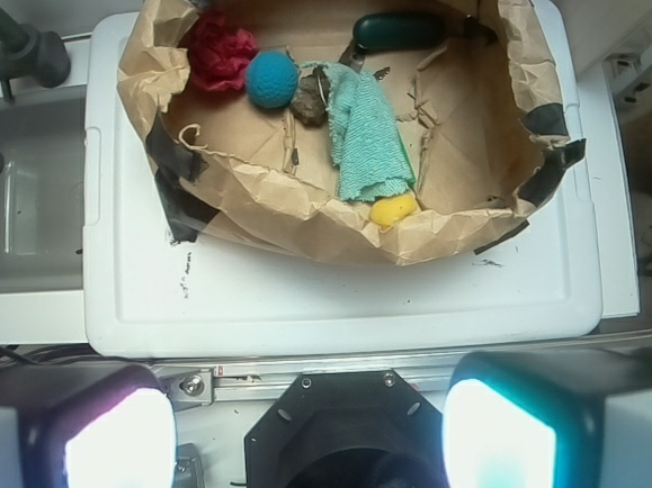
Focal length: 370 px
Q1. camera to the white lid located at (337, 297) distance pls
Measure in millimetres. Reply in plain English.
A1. From the lens, the white lid located at (337, 297) is about 289 millimeters away.

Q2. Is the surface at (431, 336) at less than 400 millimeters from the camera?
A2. Yes.

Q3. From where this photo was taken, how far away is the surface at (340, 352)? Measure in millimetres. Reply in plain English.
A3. Looking through the camera, the surface at (340, 352) is about 284 millimeters away.

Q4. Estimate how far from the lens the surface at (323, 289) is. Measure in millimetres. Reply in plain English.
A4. From the viewpoint of this photo, the surface at (323, 289) is 289 millimeters away.

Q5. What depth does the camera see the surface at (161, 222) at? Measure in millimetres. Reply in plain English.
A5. The depth at the surface at (161, 222) is 289 millimeters.

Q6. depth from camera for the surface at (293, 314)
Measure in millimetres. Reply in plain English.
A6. From the lens, the surface at (293, 314) is about 286 millimeters away.

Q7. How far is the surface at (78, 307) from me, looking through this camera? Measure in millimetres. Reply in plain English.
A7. Measured from the camera, the surface at (78, 307) is 287 millimeters away.

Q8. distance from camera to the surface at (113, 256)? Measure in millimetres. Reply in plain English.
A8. The distance between the camera and the surface at (113, 256) comes out to 283 millimeters.

